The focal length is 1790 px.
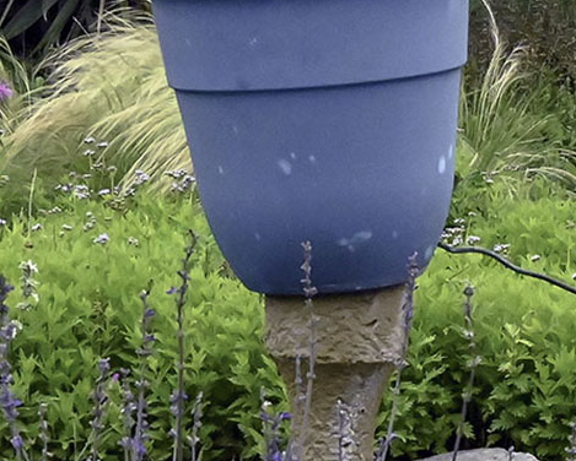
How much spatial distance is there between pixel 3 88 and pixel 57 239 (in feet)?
6.32

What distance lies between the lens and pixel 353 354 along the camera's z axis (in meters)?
3.51

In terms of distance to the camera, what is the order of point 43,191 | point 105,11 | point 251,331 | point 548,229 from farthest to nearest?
point 105,11 → point 43,191 → point 548,229 → point 251,331

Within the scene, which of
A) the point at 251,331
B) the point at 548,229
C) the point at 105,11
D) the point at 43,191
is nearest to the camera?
the point at 251,331

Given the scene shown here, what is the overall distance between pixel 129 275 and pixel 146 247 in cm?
41

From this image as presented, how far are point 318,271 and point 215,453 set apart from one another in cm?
118

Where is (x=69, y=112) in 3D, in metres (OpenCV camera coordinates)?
(-0.86, -0.47, 7.08)

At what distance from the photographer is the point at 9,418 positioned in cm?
240

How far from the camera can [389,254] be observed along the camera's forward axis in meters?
3.41

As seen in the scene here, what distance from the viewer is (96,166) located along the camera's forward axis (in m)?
6.82

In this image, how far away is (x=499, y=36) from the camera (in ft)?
27.2

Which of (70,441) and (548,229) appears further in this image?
(548,229)

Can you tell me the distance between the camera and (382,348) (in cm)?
353

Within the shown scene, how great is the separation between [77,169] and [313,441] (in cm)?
351

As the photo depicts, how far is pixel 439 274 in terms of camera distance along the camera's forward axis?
185 inches

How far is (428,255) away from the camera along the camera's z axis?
3.54 m

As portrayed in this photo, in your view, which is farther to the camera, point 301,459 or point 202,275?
point 202,275

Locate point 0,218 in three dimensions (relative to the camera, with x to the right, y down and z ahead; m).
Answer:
(-0.96, -0.04, 5.96)

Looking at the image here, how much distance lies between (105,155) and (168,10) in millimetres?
3498

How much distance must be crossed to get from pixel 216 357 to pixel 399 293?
92 cm

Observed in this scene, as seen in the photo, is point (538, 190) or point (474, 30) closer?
point (538, 190)

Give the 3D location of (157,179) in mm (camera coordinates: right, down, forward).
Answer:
(-464, -181, 6375)

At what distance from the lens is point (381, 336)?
11.6 feet
